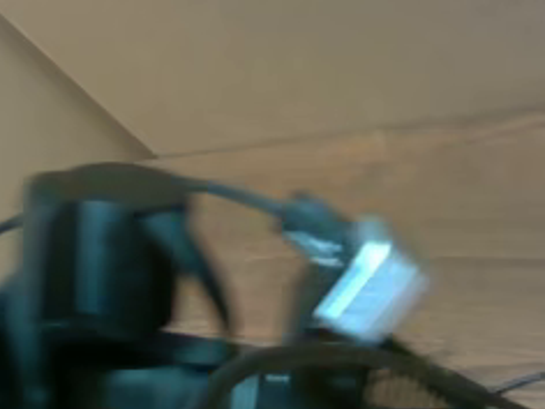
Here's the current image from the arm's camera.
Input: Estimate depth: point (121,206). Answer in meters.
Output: 0.288 metres
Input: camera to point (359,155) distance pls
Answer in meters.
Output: 0.893 metres
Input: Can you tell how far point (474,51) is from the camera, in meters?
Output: 0.732 metres
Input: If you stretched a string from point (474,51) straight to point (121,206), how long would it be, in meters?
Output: 0.523 metres
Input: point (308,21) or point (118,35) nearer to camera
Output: point (308,21)
